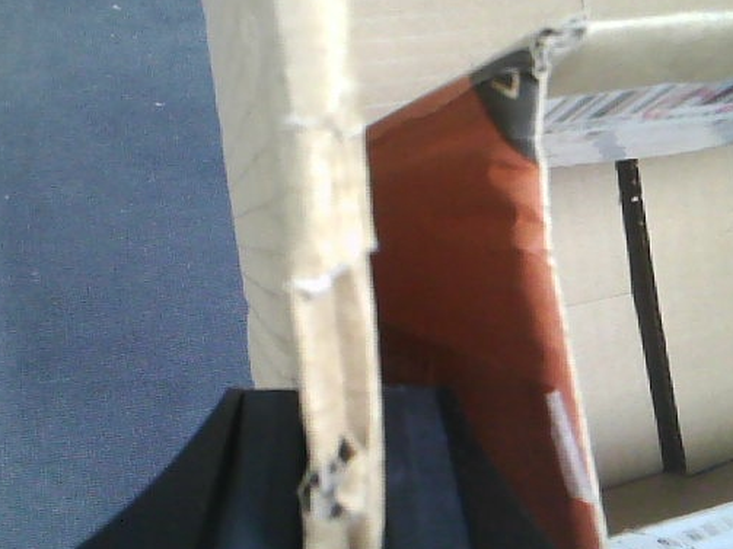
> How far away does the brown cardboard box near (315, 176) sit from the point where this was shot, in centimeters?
~7.7 cm
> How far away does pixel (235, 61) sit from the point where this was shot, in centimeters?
~12.0 cm
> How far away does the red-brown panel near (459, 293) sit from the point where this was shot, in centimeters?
~14.1 cm
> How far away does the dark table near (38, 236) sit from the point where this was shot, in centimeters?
~50.5 cm
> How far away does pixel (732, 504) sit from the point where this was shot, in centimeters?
~25.8 cm
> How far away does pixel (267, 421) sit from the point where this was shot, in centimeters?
~9.6 cm
